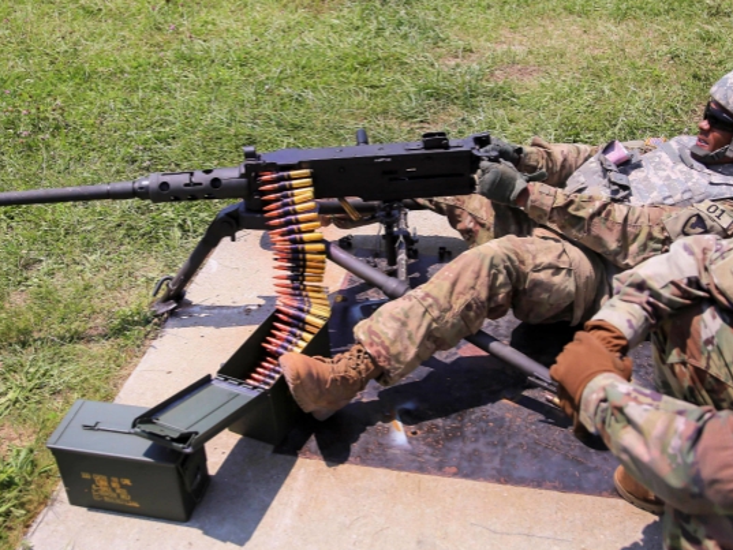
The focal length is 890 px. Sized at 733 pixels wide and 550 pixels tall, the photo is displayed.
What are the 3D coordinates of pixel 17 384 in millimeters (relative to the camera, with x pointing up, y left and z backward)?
(-571, 1826, -4553)

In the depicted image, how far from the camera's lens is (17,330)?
4.96 meters

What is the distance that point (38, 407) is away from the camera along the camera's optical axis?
439 cm

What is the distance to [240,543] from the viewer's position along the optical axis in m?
3.55

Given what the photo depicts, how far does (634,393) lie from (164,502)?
6.25ft

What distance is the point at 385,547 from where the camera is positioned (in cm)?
353

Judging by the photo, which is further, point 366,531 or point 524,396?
point 524,396

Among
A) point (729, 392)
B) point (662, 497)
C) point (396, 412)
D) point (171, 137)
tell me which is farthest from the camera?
point (171, 137)

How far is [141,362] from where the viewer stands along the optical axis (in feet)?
15.1

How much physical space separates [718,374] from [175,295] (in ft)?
9.55

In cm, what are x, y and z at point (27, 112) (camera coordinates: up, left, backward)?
(131, 272, -702)

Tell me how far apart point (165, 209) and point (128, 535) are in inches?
114

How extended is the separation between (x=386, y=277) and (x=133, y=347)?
1.44 metres

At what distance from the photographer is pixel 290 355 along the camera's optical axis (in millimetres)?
3755

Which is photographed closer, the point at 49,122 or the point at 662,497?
the point at 662,497

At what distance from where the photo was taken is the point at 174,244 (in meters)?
5.68

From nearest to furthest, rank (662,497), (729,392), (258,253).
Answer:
(662,497) → (729,392) → (258,253)

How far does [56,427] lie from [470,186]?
2263mm

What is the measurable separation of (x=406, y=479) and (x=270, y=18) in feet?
18.7

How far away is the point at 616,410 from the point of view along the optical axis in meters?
2.79

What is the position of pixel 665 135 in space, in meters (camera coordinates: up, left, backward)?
(1.04, -2.22, -6.81)

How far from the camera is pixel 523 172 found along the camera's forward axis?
5062mm

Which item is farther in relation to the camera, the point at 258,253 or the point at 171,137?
the point at 171,137
